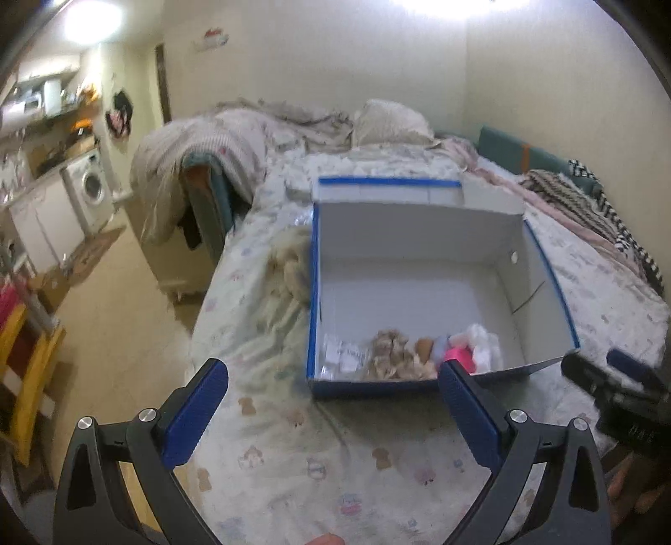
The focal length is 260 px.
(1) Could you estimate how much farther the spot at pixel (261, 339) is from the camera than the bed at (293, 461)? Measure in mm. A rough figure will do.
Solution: Approx. 129 mm
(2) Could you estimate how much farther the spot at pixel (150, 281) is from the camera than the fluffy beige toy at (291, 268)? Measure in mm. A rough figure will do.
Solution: Approx. 776 mm
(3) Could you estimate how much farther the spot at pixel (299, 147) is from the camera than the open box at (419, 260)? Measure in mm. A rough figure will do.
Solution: Approx. 651 mm
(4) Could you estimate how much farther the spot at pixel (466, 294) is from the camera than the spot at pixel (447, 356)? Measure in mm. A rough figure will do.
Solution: Approx. 101 mm
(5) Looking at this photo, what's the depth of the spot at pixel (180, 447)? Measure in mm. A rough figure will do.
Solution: Approx. 61 mm
